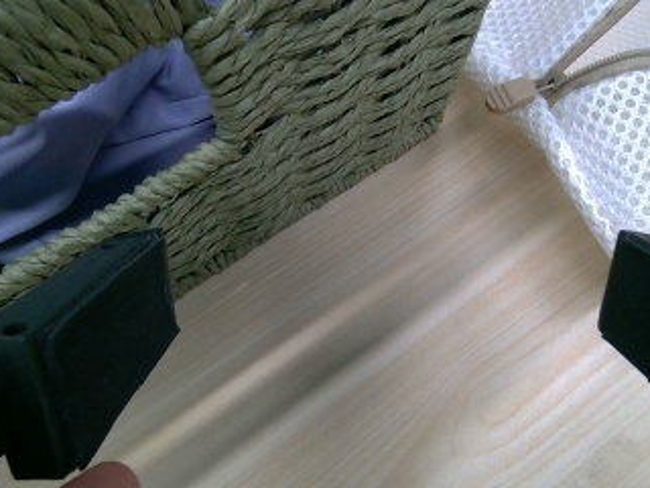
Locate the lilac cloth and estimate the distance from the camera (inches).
column 68, row 161, 4.2 inches
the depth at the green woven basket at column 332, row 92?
4.6 inches
